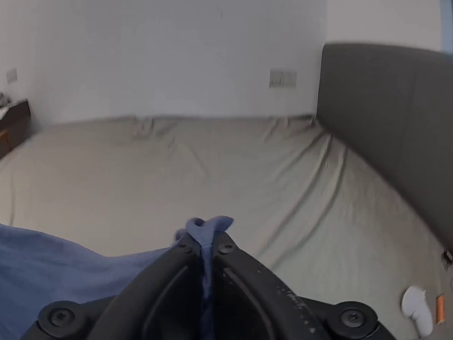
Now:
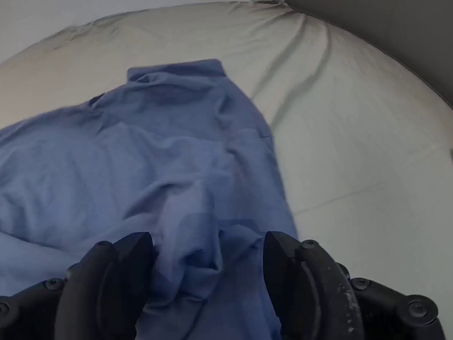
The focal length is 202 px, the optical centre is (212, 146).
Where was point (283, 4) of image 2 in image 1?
[314, 121]
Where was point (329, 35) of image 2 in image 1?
[342, 171]
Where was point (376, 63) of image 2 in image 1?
[373, 203]
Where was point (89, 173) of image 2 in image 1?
hidden
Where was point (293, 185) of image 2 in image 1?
hidden
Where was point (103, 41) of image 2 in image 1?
[162, 159]
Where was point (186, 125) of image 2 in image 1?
hidden
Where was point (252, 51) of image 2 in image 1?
[272, 205]
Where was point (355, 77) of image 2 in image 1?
[344, 228]
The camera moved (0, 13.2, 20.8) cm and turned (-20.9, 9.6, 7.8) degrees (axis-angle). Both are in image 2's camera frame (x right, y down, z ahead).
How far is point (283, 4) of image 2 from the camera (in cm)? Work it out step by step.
Match in image 1: (314, 121)
Lens distortion: too large to triangulate
Estimated depth: about 89.7 cm
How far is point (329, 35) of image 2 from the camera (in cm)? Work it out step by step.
Match in image 1: (342, 171)
Lens distortion: too large to triangulate
Estimated depth: about 50.6 cm
